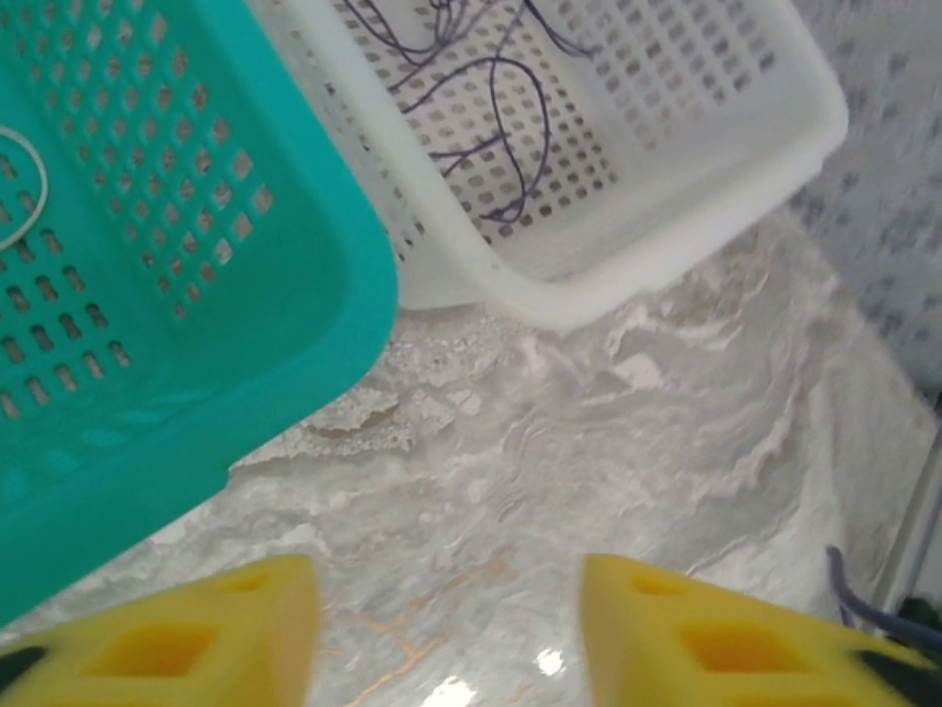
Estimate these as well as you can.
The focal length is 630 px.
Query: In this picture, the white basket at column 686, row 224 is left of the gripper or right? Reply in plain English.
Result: In the photo, the white basket at column 686, row 224 is found to the right of the gripper.
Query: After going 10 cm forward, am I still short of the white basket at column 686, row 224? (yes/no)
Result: Yes.
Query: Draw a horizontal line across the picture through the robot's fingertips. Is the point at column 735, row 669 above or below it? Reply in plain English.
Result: The point at column 735, row 669 appears below the robot's fingertips in the picture.
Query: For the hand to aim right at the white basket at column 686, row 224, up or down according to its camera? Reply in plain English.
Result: Seen from the hand camera, aiming at the white basket at column 686, row 224 calls for a shift up.
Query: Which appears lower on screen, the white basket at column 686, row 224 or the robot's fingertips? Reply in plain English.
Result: In the picture, the robot's fingertips appear lower than the white basket at column 686, row 224.
